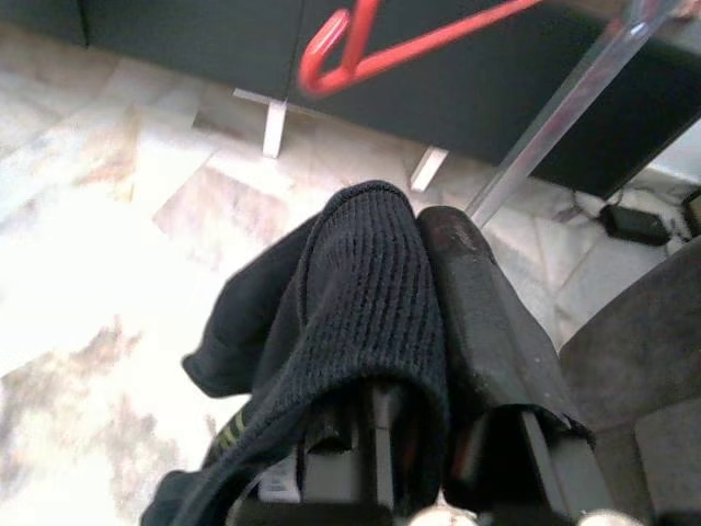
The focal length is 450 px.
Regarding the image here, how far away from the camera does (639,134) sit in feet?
2.874

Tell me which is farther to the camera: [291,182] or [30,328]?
[291,182]

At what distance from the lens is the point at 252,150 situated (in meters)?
1.100

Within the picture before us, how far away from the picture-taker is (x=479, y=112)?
2.838 ft

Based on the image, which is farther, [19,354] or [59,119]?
[59,119]

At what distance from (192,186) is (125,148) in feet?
0.585

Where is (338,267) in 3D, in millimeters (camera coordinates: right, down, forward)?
(-2, 2, 70)

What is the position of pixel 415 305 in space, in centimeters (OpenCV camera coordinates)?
(0.9, 0.7, 6.3)

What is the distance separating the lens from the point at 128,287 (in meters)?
0.831

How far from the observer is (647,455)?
0.634 meters

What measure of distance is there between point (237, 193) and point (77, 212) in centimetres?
32.1

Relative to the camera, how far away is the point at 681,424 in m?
0.595

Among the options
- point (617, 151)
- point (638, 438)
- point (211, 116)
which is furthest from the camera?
point (211, 116)

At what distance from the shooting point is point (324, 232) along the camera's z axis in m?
0.085

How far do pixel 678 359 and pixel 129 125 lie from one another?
116.4cm

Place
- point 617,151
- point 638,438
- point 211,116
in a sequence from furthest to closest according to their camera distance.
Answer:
point 211,116
point 617,151
point 638,438

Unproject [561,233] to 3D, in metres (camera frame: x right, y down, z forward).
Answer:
(0.592, -0.067, 1.252)

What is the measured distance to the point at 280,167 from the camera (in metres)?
1.096

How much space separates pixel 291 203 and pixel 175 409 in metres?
0.512

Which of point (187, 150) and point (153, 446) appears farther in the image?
point (187, 150)

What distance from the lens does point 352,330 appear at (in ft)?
0.199

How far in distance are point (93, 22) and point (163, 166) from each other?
29.8 centimetres

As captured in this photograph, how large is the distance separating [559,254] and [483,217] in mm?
866
